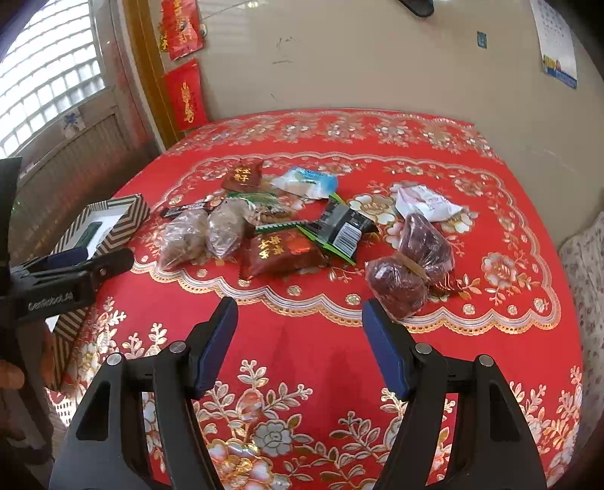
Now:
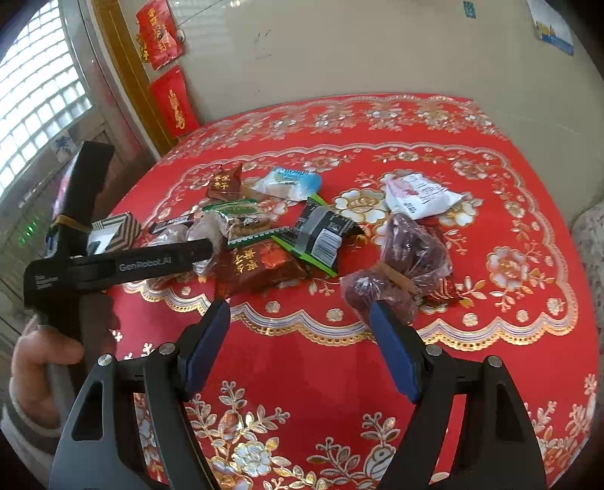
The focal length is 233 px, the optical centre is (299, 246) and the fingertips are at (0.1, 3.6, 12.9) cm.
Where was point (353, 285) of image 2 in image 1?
[377, 268]
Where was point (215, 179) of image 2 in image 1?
[235, 171]
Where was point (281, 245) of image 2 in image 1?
[306, 235]
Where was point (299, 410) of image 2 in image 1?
[322, 386]
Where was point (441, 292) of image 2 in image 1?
[444, 284]
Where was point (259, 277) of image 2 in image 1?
[282, 262]
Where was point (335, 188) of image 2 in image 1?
[349, 191]
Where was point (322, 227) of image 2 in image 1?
[344, 221]
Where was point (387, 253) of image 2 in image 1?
[403, 245]
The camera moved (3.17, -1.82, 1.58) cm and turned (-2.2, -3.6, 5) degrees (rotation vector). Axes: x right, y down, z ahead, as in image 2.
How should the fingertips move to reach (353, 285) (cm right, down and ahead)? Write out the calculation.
Same point in image 1: (377, 268)
Lens distortion: small
Corrected for the turn = (377, 268) rotated by (2.2, 3.6, -5) degrees = (395, 252)
Disparity in x = 395 - 353 = 42 px
Pixels from centre = 395 - 299 = 96 px
Depth = (focal length · move right - pixels from centre · move ahead) / disparity = (233 · 3.17 - 96 · 1.58) / 42 = (738.61 - 151.68) / 42 = 586.93 / 42 = 14.0 cm
Right of the camera = (x - centre x) · depth / focal length = (353 - 299) · 14.0 / 233 = 3.2 cm
Down from the camera = (y - centre y) · depth / focal length = (285 - 246) · 14.0 / 233 = 2.3 cm
Offset = (right, down, depth) - fingertips = (3.2, 2.3, 14.0) - (0.1, 3.6, 12.9) = (3.1, -1.3, 1.1) cm
Would the fingertips close on that exact spot? maybe
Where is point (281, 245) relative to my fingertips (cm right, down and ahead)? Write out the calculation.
Same point in image 1: (306, 235)
Lens distortion: small
Corrected for the turn = (306, 235) rotated by (2.2, 3.6, -5) degrees = (319, 225)
Disparity in x = 319 - 281 = 38 px
Pixels from centre = 319 - 299 = 20 px
Depth = (focal length · move right - pixels from centre · move ahead) / disparity = (233 · 3.17 - 20 · 1.58) / 38 = (738.61 - 31.6) / 38 = 707.01 / 38 = 18.6 cm
Right of the camera = (x - centre x) · depth / focal length = (281 - 299) · 18.6 / 233 = -1.4 cm
Down from the camera = (y - centre y) · depth / focal length = (245 - 246) · 18.6 / 233 = -0.1 cm
Offset = (right, down, depth) - fingertips = (-1.4, -0.1, 18.6) - (0.1, 3.6, 12.9) = (-1.5, -3.7, 5.7) cm
Would the fingertips close on that exact spot? no
